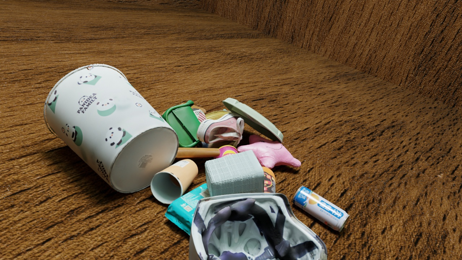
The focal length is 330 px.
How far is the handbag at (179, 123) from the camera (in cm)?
95.3
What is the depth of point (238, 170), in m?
0.68
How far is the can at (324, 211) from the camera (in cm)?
83.5
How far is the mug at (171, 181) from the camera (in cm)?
79.1
